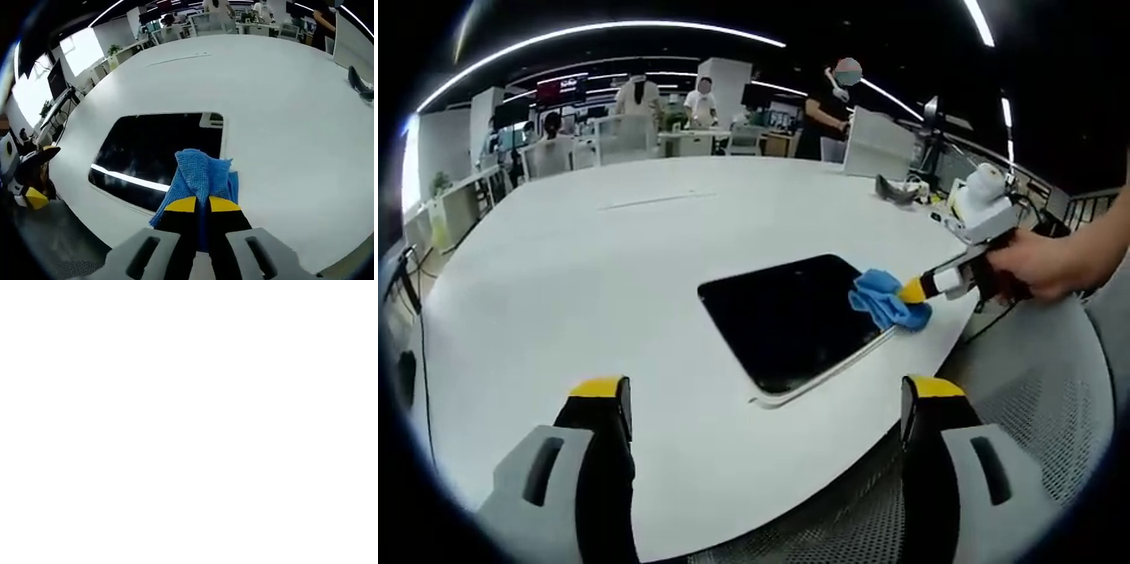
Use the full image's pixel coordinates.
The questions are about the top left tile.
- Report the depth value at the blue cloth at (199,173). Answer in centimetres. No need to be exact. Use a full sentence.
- The z-distance from the camera to the blue cloth at (199,173) is 11 centimetres.
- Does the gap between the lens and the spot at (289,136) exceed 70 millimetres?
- Yes
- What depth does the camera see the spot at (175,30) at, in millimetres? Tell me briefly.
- The spot at (175,30) sits 1578 millimetres from the camera.
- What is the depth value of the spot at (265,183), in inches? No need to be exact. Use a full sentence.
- The estimated depth of the spot at (265,183) from the camera is 5 inches.
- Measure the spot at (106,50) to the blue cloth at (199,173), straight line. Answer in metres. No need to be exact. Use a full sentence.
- Taking depth into account, the spot at (106,50) and the blue cloth at (199,173) are 5.38 metres apart.
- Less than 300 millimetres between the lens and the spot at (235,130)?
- Yes
